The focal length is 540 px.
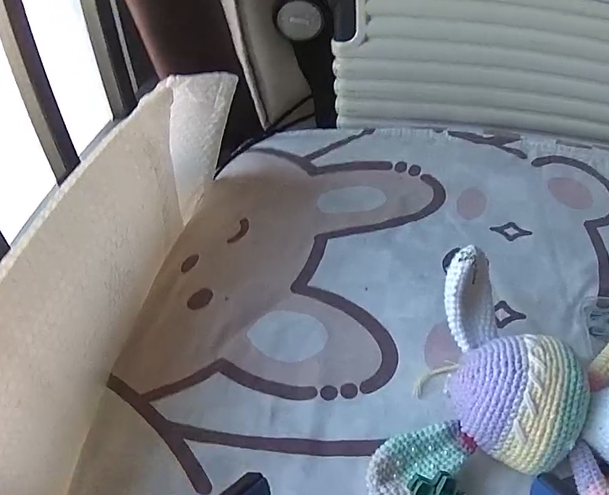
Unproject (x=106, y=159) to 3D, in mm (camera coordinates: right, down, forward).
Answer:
(-150, -70, 384)

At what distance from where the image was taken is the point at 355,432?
1.100 feet

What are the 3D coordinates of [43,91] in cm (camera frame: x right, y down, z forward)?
(-25.2, -15.8, 45.8)

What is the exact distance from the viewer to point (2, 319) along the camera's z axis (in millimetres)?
289

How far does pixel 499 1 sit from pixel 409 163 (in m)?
0.192

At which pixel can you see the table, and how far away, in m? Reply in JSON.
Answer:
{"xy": [330, 234], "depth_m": 0.481}

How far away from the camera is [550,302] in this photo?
0.388m

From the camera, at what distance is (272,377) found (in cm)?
37.9

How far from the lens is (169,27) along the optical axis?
50.6 cm

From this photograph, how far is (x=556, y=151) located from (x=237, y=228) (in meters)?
0.337

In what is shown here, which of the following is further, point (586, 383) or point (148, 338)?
point (148, 338)

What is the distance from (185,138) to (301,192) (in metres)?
0.127

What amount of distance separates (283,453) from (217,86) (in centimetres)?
32.7

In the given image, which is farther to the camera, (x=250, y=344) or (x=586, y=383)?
(x=250, y=344)

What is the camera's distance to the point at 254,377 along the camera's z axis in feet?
1.256

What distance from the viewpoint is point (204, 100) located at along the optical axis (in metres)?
0.486

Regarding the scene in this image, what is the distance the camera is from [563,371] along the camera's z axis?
27.6 cm
